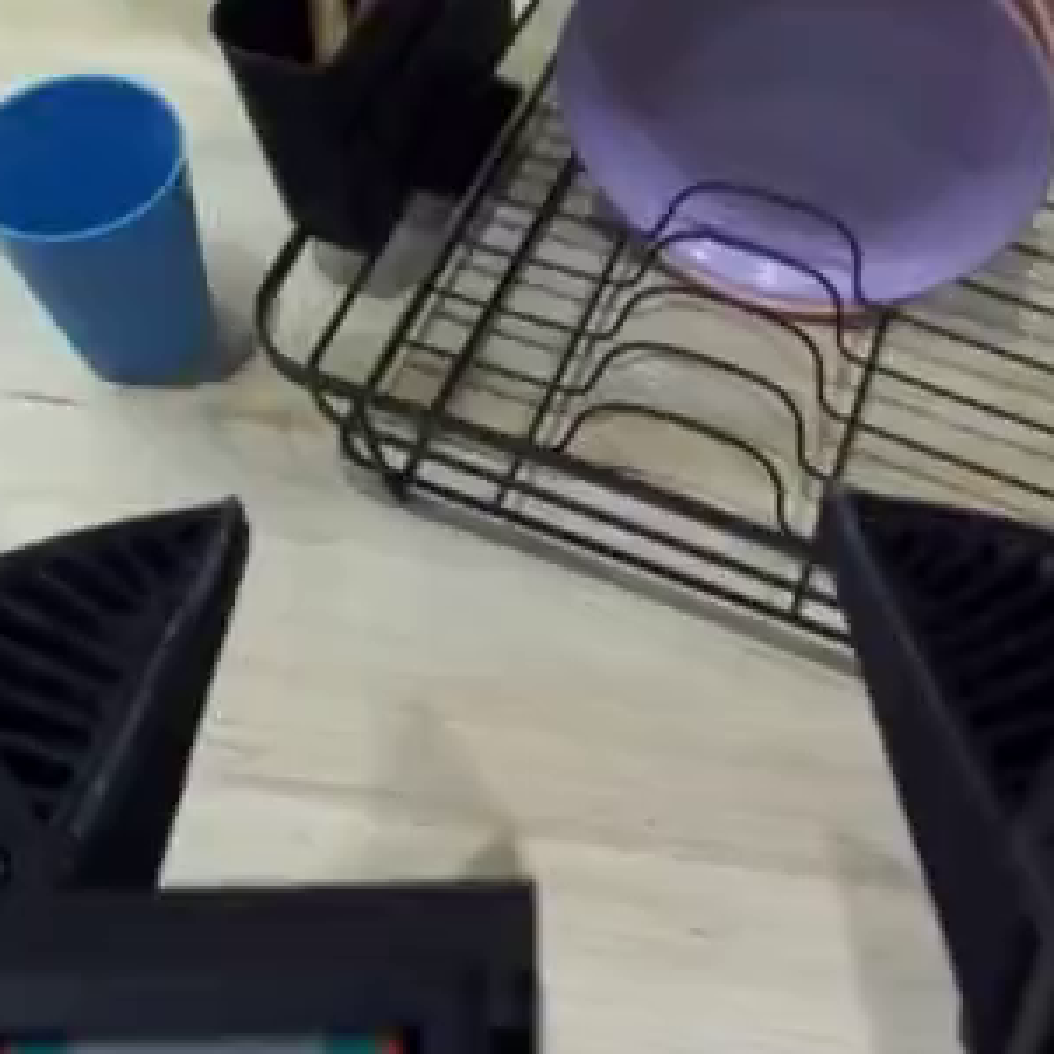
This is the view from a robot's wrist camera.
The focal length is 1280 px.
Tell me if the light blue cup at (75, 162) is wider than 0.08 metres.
no

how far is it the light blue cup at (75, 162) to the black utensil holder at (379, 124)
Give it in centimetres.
11.8 centimetres

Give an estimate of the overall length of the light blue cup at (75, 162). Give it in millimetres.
110 millimetres

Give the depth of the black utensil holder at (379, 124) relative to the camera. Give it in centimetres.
45.8 centimetres

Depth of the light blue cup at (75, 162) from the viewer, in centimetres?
47.8 centimetres

